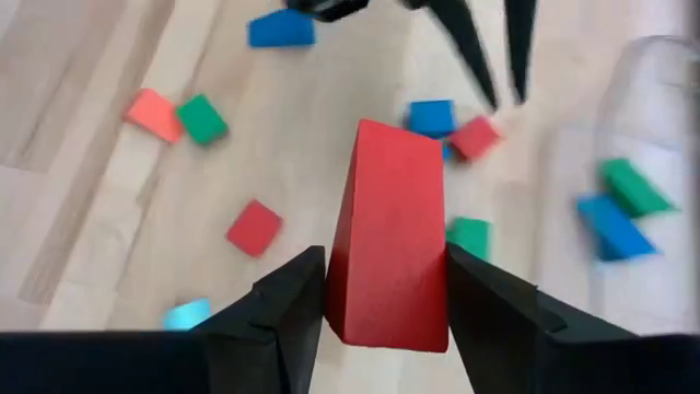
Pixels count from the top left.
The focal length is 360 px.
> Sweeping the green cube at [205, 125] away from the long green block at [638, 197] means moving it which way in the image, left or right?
left
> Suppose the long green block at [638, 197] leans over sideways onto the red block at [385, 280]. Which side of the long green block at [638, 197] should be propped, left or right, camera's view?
left
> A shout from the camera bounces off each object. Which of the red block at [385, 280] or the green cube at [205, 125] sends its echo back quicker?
the red block
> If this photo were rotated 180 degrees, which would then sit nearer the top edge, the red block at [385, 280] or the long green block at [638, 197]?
the red block
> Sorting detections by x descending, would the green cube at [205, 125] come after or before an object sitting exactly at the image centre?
after
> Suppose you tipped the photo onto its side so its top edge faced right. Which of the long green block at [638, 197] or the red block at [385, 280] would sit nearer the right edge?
the long green block
